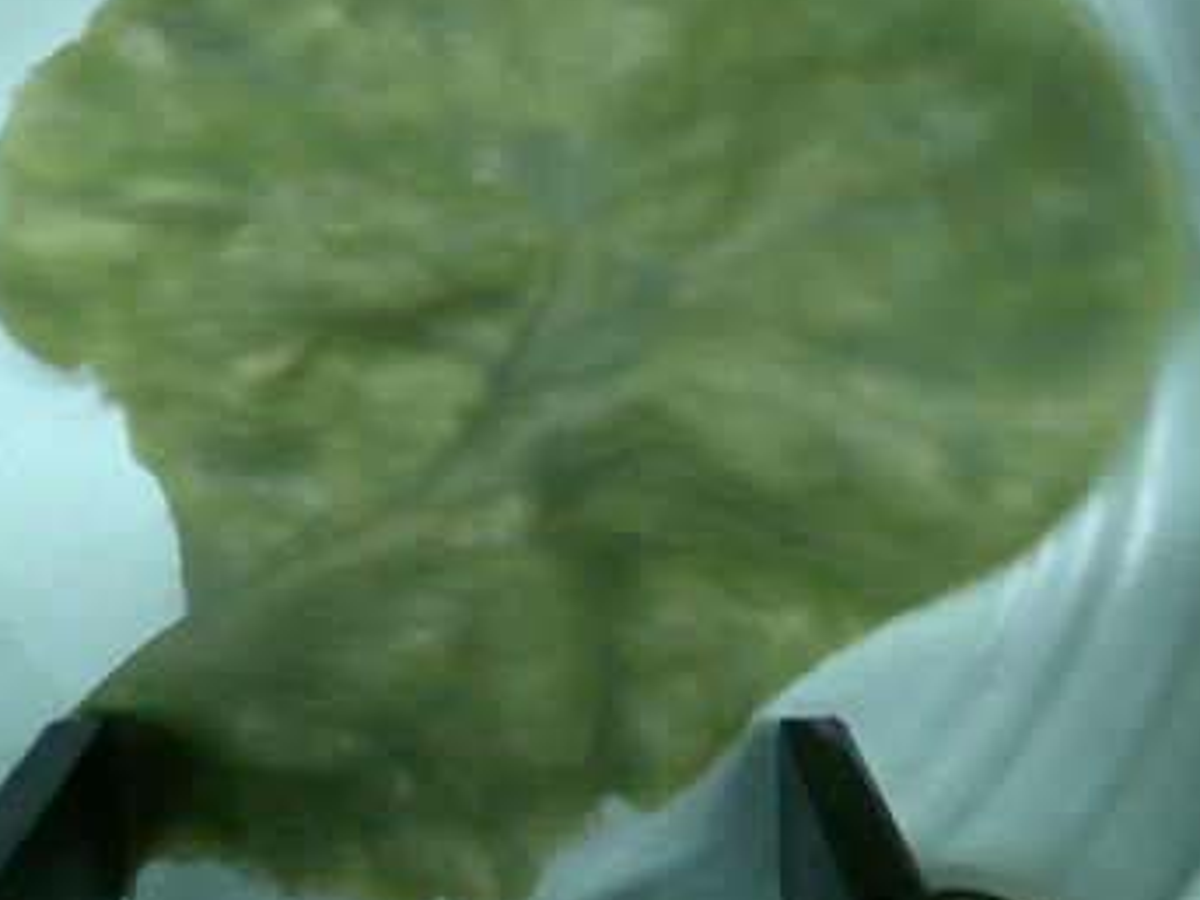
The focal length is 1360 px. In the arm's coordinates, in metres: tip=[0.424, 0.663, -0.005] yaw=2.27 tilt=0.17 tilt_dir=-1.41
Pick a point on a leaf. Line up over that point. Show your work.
Leaf: at (610, 250)
Where the gripper would land: (447, 750)
Offset right in the image ≈ 0.022 m
Offset up in the image ≈ 0.060 m
Image right, in the arm's axes = (cos(yaw), sin(yaw)) = (cos(2.27), sin(2.27)) = (-0.644, 0.765)
Image up, in the arm's axes = (-sin(yaw), cos(yaw)) = (-0.765, -0.644)
Move = offset right · image right + offset up · image up = 0.022 · (-0.644, 0.765) + 0.060 · (-0.765, -0.644) = (-0.060, -0.022) m
Target = tip + move = (0.424, 0.663) + (-0.060, -0.022) = (0.364, 0.641) m
Distance to move = √((-0.060)² + (-0.022)²) = 0.064 m
Lined up before moving (within 0.02 m)? 0.064 ≥ 0.02, so no
